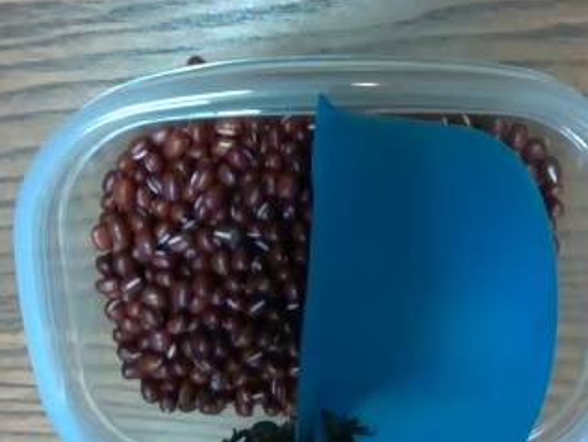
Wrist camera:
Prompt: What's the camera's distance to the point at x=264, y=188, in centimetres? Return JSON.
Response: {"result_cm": 16.9}

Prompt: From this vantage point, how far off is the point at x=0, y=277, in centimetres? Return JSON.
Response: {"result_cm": 22.8}

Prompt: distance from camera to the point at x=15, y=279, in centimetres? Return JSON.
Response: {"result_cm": 22.8}

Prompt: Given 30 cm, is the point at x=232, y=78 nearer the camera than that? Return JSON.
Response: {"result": true}

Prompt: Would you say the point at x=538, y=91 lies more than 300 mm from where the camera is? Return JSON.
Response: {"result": false}

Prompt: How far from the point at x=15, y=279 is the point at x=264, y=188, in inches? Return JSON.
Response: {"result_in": 4.6}

